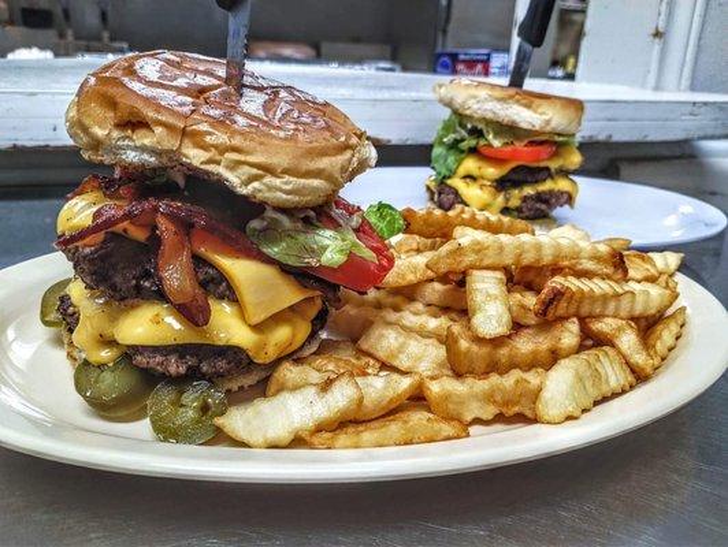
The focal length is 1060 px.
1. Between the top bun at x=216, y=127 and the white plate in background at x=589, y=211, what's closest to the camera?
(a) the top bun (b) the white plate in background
(a)
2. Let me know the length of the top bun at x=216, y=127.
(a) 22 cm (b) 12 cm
(b)
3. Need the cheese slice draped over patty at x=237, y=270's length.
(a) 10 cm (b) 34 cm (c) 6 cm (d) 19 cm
(a)
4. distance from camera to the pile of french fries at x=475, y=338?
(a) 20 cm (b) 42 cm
(b)
